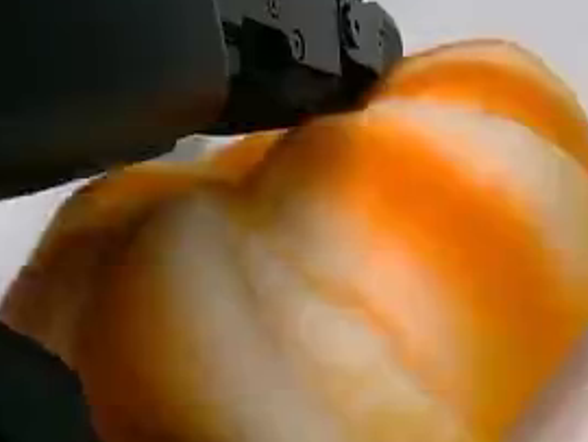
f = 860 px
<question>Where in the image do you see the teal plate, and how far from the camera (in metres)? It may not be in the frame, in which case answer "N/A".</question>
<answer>N/A</answer>
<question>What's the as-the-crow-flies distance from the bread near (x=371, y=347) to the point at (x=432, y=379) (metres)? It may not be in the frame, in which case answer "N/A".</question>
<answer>Approximately 0.009 m.</answer>
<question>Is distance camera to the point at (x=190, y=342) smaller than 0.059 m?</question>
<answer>No.</answer>
